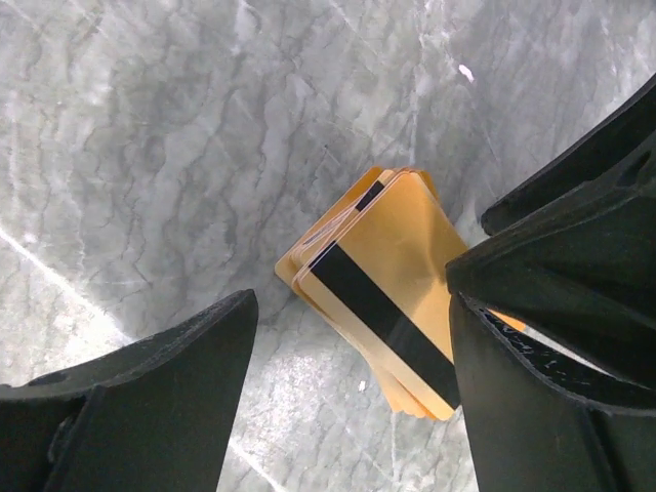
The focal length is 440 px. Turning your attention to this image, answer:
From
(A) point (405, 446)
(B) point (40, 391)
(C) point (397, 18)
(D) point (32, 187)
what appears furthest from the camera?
(A) point (405, 446)

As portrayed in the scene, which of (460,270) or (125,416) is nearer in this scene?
(125,416)

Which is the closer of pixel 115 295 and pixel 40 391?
pixel 40 391

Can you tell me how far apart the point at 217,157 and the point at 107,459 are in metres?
0.098

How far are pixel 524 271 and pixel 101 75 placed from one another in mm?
137

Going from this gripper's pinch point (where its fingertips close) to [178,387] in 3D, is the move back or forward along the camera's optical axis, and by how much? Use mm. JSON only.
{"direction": "back", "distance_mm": 55}

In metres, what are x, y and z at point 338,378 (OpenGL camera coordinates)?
(0.005, -0.051, -0.171)

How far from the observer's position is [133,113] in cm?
13.8

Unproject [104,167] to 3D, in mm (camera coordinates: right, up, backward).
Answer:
(-66, 23, -138)

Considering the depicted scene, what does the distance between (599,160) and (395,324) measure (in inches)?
3.43

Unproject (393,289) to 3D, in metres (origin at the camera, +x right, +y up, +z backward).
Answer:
(0.023, -0.016, -0.156)

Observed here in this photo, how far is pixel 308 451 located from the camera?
0.172 m

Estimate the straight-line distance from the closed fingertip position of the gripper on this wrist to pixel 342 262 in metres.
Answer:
0.013

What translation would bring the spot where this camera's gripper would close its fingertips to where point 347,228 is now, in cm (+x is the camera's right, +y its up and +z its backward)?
(-0.1, 2.4, 0.0)

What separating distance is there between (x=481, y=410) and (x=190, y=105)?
12.2cm

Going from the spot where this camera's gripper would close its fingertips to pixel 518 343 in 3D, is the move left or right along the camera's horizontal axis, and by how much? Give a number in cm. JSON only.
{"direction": "right", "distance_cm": 3.4}

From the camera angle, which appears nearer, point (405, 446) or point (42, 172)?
point (42, 172)

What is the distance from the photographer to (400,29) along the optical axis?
0.158 metres

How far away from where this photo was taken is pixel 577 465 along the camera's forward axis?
0.185 feet

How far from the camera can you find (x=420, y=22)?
160mm

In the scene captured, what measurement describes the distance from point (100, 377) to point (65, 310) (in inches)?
2.93

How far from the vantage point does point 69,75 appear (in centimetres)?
13.2

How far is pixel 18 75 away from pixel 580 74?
205 mm

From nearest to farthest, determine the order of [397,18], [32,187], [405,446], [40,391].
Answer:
[40,391], [32,187], [397,18], [405,446]

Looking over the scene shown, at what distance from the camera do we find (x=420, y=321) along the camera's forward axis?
162 mm

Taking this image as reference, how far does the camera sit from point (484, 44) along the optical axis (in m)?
0.169

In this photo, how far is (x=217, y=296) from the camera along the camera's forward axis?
0.153 meters
